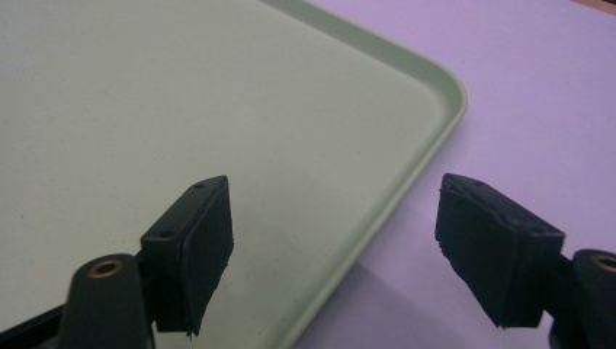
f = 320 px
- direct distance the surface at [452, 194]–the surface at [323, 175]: 2.8in
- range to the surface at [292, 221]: 5.3in
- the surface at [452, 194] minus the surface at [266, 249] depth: -1.6in
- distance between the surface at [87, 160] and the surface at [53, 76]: 2.6in
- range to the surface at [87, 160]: 5.6in
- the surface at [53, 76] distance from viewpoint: 6.7in
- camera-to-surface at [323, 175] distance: 6.0in
